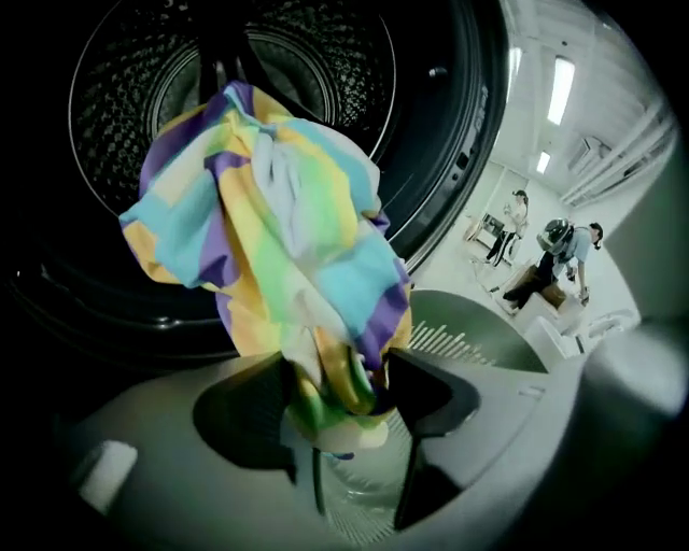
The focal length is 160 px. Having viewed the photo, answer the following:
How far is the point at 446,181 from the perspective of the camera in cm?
13.7

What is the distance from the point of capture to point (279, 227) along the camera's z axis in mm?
74

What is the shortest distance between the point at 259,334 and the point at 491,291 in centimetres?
267.9

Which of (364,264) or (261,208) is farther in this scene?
(364,264)

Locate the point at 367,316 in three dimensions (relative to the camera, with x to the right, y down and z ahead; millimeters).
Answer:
(13, 23, 87)

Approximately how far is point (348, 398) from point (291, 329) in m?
0.049

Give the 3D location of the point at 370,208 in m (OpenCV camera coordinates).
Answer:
(0.019, -0.045, 0.105)

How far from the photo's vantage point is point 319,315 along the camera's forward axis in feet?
0.252

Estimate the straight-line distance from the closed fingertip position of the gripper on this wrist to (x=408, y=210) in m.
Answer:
0.134

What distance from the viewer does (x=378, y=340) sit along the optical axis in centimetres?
8.7

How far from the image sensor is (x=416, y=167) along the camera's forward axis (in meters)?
0.122

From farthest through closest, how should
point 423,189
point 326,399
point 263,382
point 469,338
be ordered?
point 469,338
point 423,189
point 326,399
point 263,382

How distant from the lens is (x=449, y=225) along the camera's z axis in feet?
0.590

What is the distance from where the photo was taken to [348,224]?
9.0 centimetres

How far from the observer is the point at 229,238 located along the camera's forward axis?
0.227ft

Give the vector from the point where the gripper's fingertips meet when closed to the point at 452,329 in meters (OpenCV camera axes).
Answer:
(0.170, 0.037, 0.117)

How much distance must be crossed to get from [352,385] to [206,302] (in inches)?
5.29

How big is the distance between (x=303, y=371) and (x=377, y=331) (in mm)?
46

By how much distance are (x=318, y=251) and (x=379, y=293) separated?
0.044 metres

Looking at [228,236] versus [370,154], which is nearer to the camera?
[228,236]

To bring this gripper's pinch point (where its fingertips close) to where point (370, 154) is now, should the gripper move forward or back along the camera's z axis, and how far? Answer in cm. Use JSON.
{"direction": "forward", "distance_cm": 6.1}

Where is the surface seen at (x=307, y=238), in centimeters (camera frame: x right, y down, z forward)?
(-1.6, -1.7, 7.3)

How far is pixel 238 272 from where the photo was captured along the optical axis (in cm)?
7.4

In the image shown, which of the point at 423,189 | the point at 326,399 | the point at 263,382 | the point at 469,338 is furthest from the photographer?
the point at 469,338

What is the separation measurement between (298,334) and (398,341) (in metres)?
0.064

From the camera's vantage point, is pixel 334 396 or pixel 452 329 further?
pixel 452 329

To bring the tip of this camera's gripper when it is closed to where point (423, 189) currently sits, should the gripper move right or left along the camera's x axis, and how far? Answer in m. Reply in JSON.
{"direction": "right", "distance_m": 0.069}
